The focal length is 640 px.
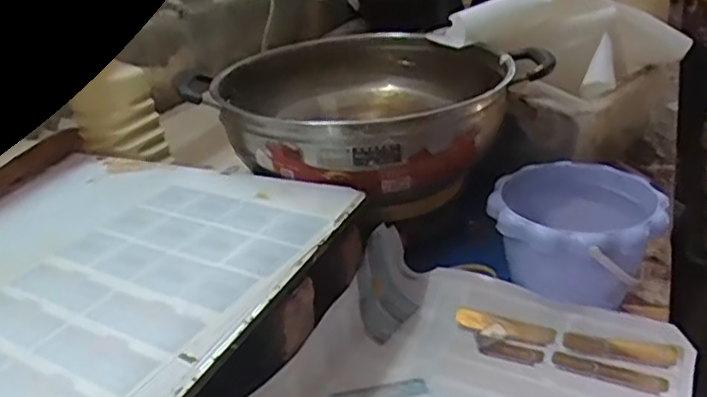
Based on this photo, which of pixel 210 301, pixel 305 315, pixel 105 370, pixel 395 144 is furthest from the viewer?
pixel 395 144

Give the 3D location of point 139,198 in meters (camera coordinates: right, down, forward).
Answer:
(-0.213, 0.000, 0.632)

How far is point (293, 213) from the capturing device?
0.57 meters

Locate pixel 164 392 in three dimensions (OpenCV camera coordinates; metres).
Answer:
(-0.115, 0.118, 0.388)

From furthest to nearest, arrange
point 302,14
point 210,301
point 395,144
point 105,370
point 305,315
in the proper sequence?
point 302,14 → point 395,144 → point 305,315 → point 210,301 → point 105,370

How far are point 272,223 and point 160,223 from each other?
0.11m

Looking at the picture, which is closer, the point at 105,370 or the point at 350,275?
the point at 105,370

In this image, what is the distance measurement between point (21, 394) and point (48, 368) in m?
0.02

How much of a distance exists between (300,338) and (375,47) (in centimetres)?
46.1

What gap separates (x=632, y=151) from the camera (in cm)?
93.2

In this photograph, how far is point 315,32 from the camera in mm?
1295

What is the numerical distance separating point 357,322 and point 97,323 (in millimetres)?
232

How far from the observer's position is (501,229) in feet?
1.92

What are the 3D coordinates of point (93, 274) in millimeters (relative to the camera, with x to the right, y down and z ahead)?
(-211, 62, 517)

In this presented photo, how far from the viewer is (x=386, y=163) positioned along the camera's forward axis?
1.956 feet

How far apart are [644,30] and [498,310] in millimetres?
433

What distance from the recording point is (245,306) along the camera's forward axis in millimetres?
456

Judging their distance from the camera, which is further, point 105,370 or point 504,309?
point 504,309

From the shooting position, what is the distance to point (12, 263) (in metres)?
0.55

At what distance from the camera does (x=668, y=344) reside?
55.8 cm

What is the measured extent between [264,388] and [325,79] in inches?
21.31

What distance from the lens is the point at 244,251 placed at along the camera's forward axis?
51.8 cm
